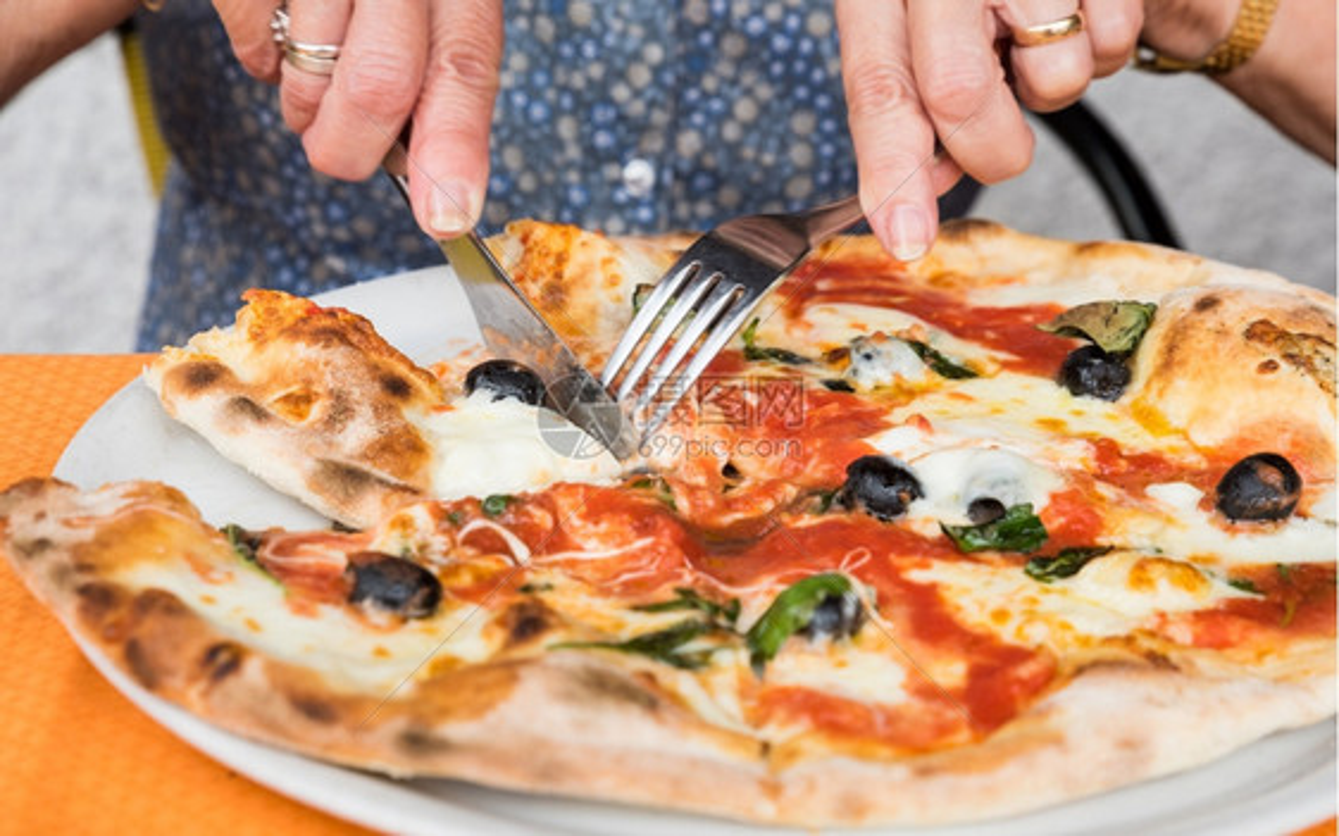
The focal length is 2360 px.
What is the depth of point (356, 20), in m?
0.579
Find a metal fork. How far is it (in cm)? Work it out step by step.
Position in the image: (713, 301)
Endpoints: (618, 391), (854, 196)
Span in pixels = √((854 − 618)² + (391 − 196)²) = 306 px
Actual span ≈ 7.8 cm
Distance = focal length × actual span / span in pixels = 2360 × 7.8 / 306 = 60.2 cm
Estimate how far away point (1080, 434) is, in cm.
60.0
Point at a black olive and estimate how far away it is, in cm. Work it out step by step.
Position in the image: (394, 587)
Endpoints: (346, 570), (439, 599)
Span in pixels = √((439 − 346)² + (599 − 570)²) = 97 px
Actual span ≈ 2.1 cm
Distance = focal length × actual span / span in pixels = 2360 × 2.1 / 97 = 51.1 cm
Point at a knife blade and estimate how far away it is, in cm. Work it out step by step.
Position in the image: (530, 341)
Endpoints: (387, 156), (623, 460)
Span in pixels = √((623 − 387)² + (460 − 156)²) = 385 px
Actual span ≈ 9.7 cm
Distance = focal length × actual span / span in pixels = 2360 × 9.7 / 385 = 59.5 cm
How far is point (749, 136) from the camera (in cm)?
79.4
